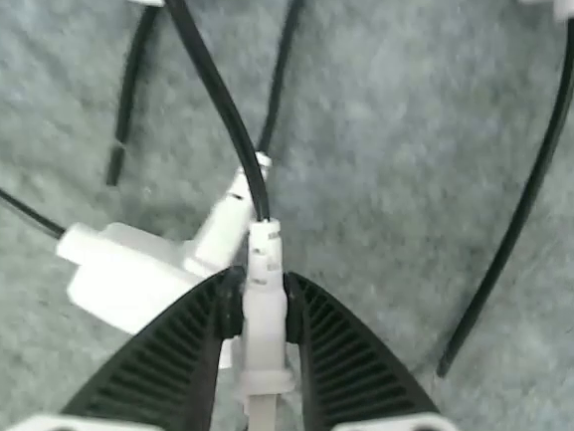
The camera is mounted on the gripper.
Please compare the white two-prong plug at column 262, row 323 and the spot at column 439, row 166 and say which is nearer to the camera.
Should be the white two-prong plug at column 262, row 323.
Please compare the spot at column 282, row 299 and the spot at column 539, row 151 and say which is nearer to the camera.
Should be the spot at column 282, row 299.
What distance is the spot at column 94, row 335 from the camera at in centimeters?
I'd estimate 13.9 centimeters.
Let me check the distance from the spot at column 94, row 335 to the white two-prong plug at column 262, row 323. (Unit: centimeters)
That's roughly 5.8 centimeters.
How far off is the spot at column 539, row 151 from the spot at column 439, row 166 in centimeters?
My estimate is 3.2 centimeters.
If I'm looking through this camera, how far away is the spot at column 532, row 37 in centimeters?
13.3 centimeters from the camera.
